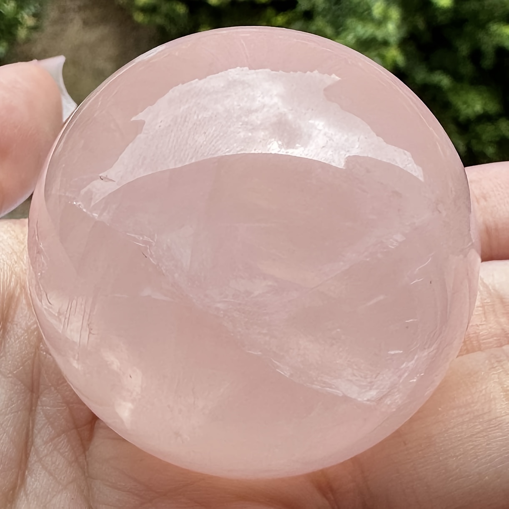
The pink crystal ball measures 6.0 centimeters across.
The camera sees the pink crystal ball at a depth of 11.7 centimeters.
